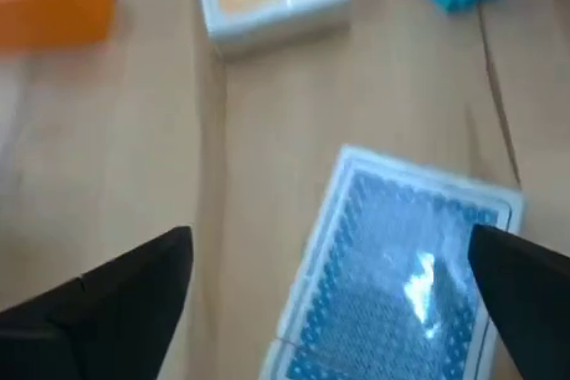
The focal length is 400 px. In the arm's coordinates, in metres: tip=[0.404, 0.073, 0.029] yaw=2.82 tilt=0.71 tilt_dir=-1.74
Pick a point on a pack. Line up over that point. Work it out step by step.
Pack: pixel (400, 272)
Where the gripper would land: (341, 262)
Offset right in the picture ≈ 0.021 m
Offset up in the picture ≈ -0.003 m
Picture right, in the arm's axes = (cos(yaw), sin(yaw)) = (cos(2.82), sin(2.82)) = (-0.949, 0.316)
Picture up, in the arm's axes = (-sin(yaw), cos(yaw)) = (-0.316, -0.949)
Move = offset right · picture right + offset up · picture up = 0.021 · (-0.949, 0.316) + (-0.003) · (-0.316, -0.949) = (-0.019, 0.009) m
New position = tip + move = (0.404, 0.073) + (-0.019, 0.009) = (0.385, 0.082) m
Length of the move = √((-0.019)² + 0.009²) = 0.021 m
Lined up to begin with (within 0.02 m)? 0.021 ≥ 0.02, so no
